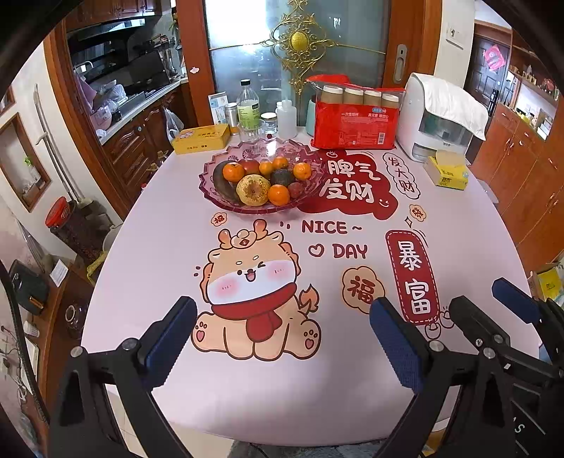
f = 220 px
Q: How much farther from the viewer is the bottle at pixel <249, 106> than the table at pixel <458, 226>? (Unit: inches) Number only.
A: 6
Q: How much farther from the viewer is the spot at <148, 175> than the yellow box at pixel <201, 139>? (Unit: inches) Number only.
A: 32
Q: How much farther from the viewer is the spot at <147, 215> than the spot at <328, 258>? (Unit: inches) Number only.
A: 3
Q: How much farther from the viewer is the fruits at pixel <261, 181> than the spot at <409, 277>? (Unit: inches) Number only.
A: 3
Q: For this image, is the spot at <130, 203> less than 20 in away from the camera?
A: No
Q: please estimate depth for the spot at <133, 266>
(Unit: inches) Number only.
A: 15
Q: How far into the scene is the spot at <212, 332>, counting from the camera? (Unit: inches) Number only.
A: 12
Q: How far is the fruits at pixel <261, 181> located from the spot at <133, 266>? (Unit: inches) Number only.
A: 13
